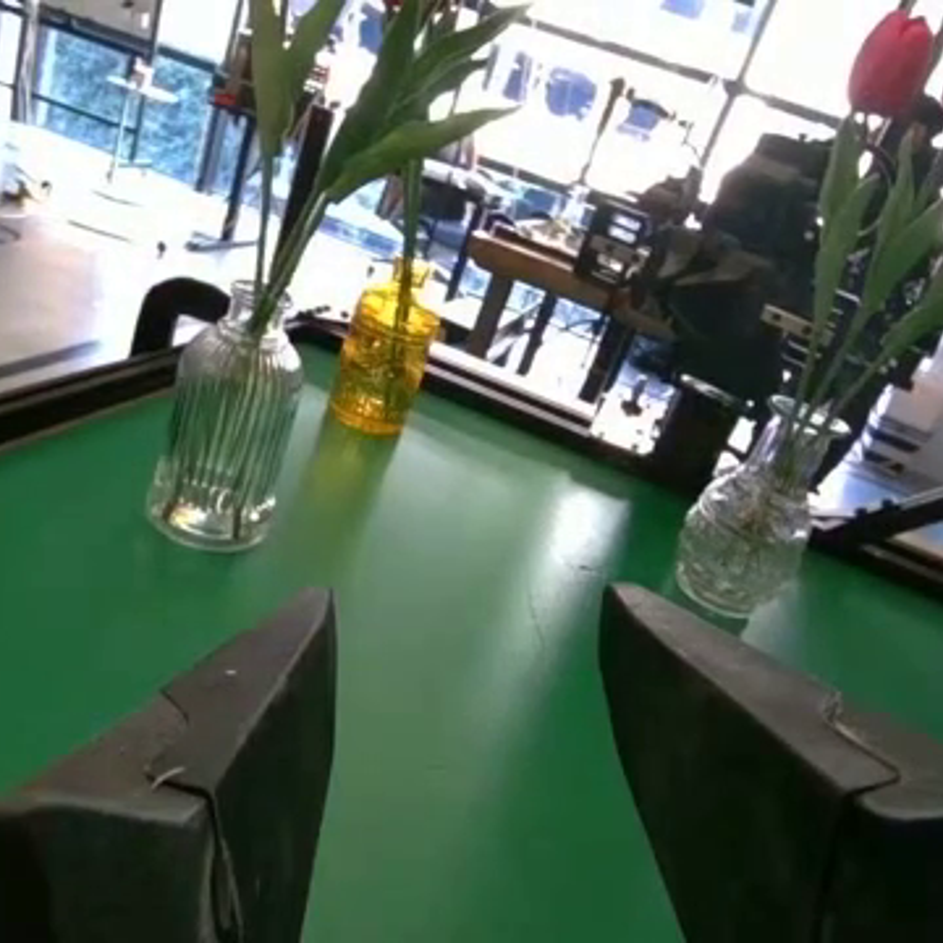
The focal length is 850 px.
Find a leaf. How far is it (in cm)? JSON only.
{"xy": [415, 140], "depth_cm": 37.9}
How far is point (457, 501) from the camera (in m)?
0.57
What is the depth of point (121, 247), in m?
4.07
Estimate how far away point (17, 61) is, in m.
4.81
